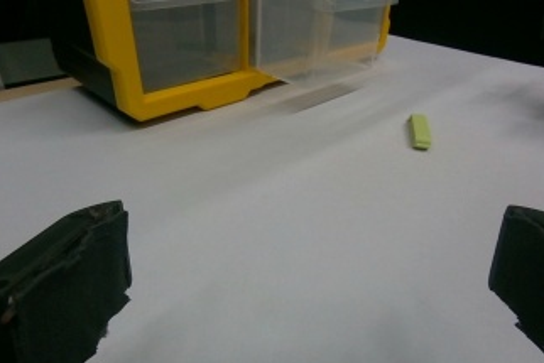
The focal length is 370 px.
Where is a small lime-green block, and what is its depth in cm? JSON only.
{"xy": [418, 120], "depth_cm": 32.9}
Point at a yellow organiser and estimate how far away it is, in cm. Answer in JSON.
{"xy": [169, 56], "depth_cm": 31.0}
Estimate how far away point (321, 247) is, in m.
0.204
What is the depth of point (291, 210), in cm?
23.0
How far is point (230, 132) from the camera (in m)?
0.312
